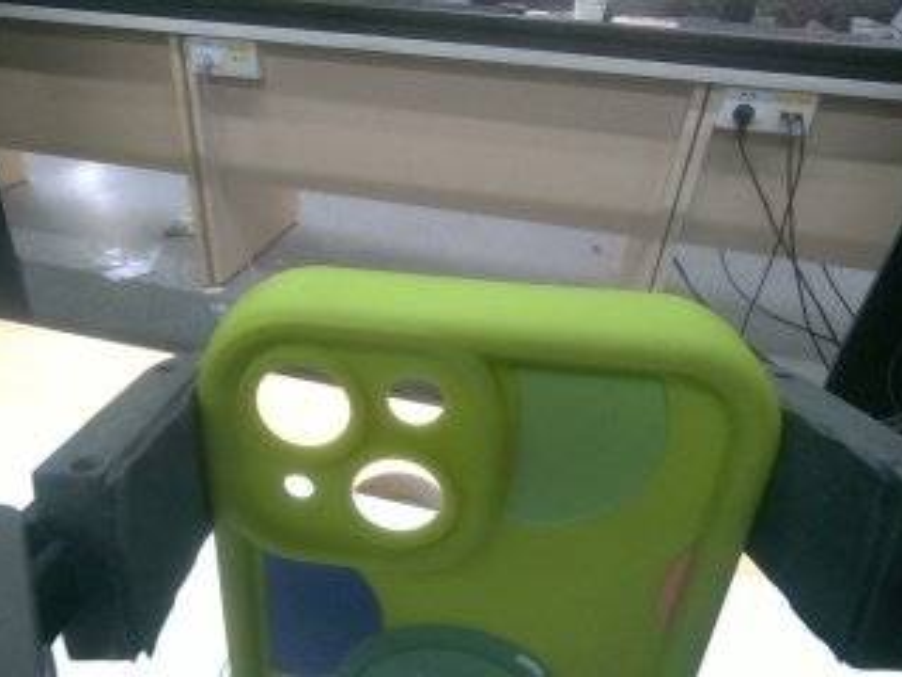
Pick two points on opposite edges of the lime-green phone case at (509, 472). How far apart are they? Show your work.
True size ≈ 7.5 cm
Opposite edges: (209, 472), (768, 472)
Size in the image = 768 − 209 = 559 px
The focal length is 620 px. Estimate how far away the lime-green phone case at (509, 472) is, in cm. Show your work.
Distance from the camera = focal length × true size ÷ size in the image = 620 × 7.5 ÷ 559 = 8.3 cm
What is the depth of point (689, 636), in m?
0.087
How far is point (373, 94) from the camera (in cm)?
142.1
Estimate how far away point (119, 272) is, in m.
1.846
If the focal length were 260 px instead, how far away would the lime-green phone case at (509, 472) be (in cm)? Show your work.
Distance from the camera = focal length × true size ÷ size in the image = 260 × 7.5 ÷ 559 = 3.5 cm
